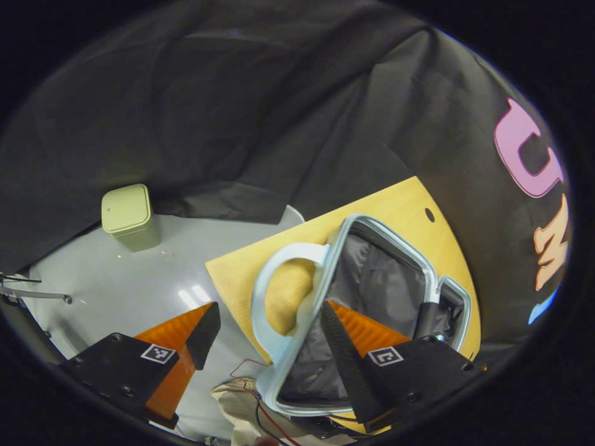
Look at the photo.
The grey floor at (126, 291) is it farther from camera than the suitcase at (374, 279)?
yes
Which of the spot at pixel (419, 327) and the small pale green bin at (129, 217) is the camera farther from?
The small pale green bin at (129, 217) is deeper.
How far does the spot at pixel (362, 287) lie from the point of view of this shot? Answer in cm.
About 24.5cm from the camera.
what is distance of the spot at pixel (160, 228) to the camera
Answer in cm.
Somewhere near 74.5cm.
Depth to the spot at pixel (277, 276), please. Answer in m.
Looks like 0.238m.
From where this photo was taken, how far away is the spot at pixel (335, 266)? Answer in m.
It's about 0.203m away.
